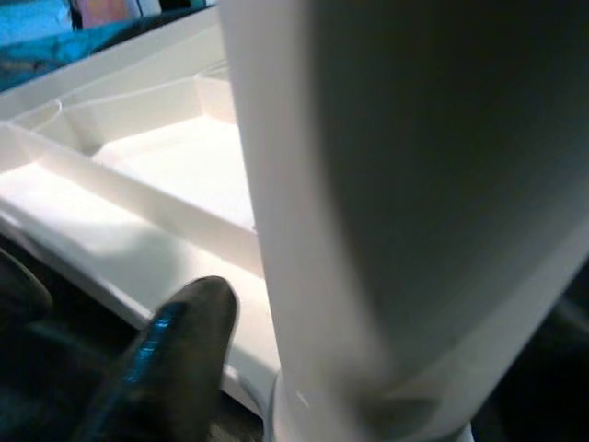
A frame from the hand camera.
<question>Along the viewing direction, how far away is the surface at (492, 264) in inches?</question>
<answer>3 inches</answer>
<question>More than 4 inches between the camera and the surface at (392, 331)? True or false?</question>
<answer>False</answer>
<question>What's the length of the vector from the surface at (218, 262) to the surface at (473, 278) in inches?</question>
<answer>4 inches</answer>
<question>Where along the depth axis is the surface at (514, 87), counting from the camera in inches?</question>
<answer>2 inches</answer>
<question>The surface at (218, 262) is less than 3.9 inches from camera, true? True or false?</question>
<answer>False</answer>
